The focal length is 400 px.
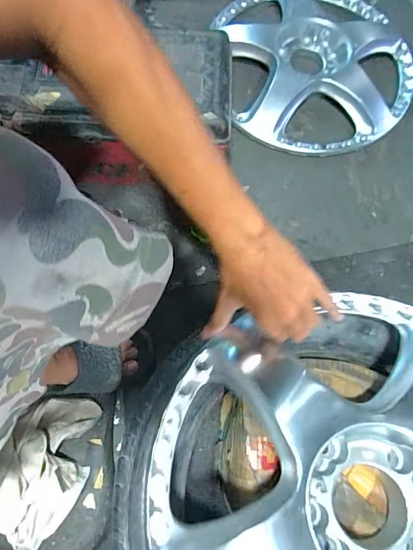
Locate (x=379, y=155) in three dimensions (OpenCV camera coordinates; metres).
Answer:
(0.334, -0.238, 0.823)

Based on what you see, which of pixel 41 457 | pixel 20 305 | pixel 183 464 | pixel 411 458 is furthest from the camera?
pixel 41 457

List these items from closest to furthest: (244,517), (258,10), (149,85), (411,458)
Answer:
(149,85) → (244,517) → (411,458) → (258,10)

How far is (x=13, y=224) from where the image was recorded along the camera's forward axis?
0.527 feet

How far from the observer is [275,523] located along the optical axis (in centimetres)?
36.8

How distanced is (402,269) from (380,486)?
16.43 inches

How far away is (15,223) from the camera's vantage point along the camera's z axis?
0.161 m

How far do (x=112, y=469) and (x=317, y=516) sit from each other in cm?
31.7

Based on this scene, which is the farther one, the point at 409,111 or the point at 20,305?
the point at 409,111

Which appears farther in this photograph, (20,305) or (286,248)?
(286,248)

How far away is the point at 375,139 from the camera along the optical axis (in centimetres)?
82.0

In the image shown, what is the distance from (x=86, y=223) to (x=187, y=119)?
151mm

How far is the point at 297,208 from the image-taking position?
2.526 feet

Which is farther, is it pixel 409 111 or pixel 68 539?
pixel 409 111

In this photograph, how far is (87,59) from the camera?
0.237m

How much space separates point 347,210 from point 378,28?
16.26 inches

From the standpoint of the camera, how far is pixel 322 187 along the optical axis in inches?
31.19

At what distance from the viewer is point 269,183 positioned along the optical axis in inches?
30.39

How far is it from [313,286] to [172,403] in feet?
0.634

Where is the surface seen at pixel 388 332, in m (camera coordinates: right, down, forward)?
(0.231, 0.074, 0.546)

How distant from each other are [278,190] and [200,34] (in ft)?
0.993

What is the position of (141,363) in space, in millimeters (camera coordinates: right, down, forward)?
(-108, 141, 627)

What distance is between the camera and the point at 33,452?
1.805 ft
